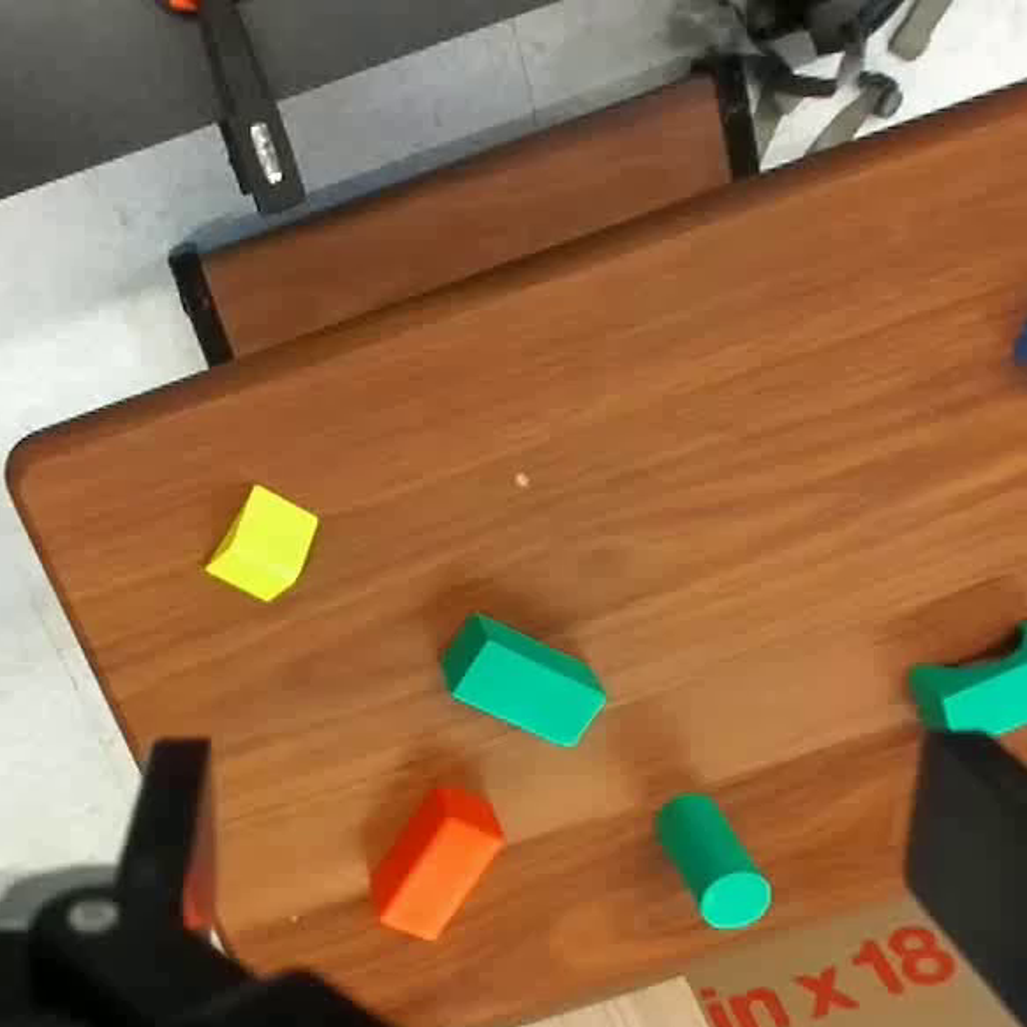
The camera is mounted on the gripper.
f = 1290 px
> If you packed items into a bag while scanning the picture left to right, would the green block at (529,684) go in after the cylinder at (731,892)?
no
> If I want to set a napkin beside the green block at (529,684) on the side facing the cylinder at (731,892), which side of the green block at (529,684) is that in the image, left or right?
right
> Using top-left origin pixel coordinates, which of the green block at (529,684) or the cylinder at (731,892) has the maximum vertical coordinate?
the cylinder
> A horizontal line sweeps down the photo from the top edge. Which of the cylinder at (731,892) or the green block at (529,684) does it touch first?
the green block
